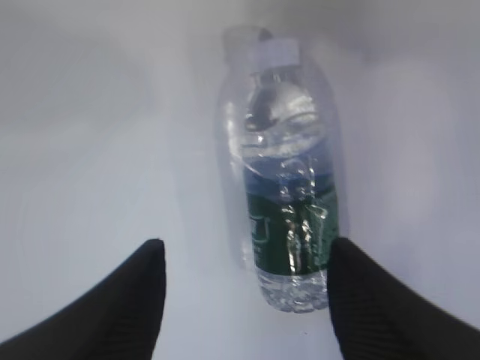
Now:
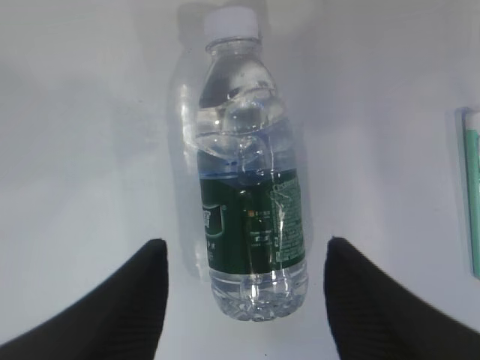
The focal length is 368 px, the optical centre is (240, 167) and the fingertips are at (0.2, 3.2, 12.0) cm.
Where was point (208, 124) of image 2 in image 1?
[252, 146]
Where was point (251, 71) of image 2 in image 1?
[292, 97]
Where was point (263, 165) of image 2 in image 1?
[303, 183]
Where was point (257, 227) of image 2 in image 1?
[297, 236]
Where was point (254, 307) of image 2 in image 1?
[294, 301]
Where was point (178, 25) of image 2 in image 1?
[223, 47]
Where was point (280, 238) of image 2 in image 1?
[318, 245]
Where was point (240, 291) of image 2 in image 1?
[282, 288]
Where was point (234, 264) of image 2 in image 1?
[277, 267]
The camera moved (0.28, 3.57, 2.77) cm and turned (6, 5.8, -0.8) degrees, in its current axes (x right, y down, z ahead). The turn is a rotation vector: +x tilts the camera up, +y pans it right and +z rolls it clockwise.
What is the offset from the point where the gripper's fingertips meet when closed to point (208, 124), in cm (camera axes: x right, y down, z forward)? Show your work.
In image 1: (252, 146)
Lens distortion: small
Corrected for the turn = (252, 146) rotated by (-6, -5.8, 0.8) degrees = (215, 185)
Parallax in y = 185 − 124 = 61 px
Pixels from centre = 185 − 167 = 18 px
Depth = (focal length × move down − pixels from centre × move ahead) / parallax = (368 × 3.57 − 18 × 2.77) / 61 = (1313.76 − 49.86) / 61 = 1263.9 / 61 = 20.7 cm
Right of the camera = (x − centre x) × depth / focal length = (208 − 240) × 20.7 / 368 = -1.8 cm
Down from the camera = (y − centre y) × depth / focal length = (124 − 167) × 20.7 / 368 = -2.4 cm
Offset = (right, down, depth) − fingertips = (-1.8, -2.4, 20.7) − (0.2, 3.2, 12.0) = (-2.0, -5.6, 8.7) cm
Is that point where the fingertips would close? no
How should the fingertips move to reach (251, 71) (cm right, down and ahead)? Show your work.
In image 1: (292, 97)
Lens distortion: small
Corrected for the turn = (292, 97) rotated by (-6, -5.8, 0.8) degrees = (255, 137)
Parallax in y = 137 − 71 = 66 px
Pixels from centre = 137 − 167 = -30 px
Depth = (focal length × move down − pixels from centre × move ahead) / parallax = (368 × 3.57 − (-30) × 2.77) / 66 = (1313.76 − (-83.1)) / 66 = 1396.86 / 66 = 21.2 cm
Right of the camera = (x − centre x) × depth / focal length = (251 − 240) × 21.2 / 368 = 0.6 cm
Down from the camera = (y − centre y) × depth / focal length = (71 − 167) × 21.2 / 368 = -5.5 cm
Offset = (right, down, depth) − fingertips = (0.6, -5.5, 21.2) − (0.2, 3.2, 12.0) = (0.4, -8.7, 9.2) cm
Is that point where the fingertips would close? no
